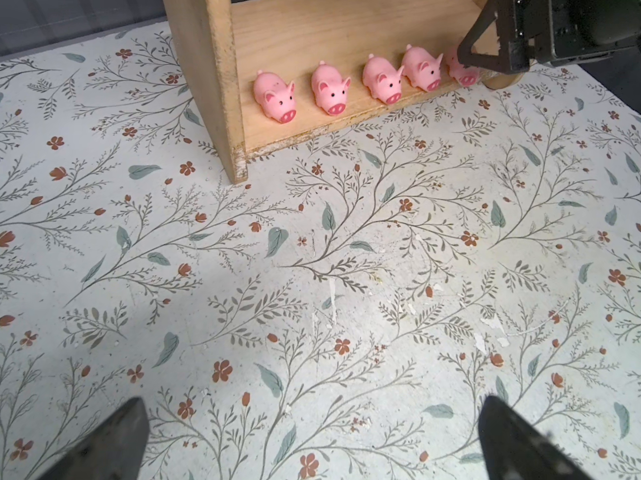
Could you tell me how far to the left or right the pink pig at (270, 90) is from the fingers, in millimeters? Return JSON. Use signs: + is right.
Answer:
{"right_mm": -34}
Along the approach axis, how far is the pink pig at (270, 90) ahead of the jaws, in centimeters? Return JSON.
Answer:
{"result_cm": 26.0}
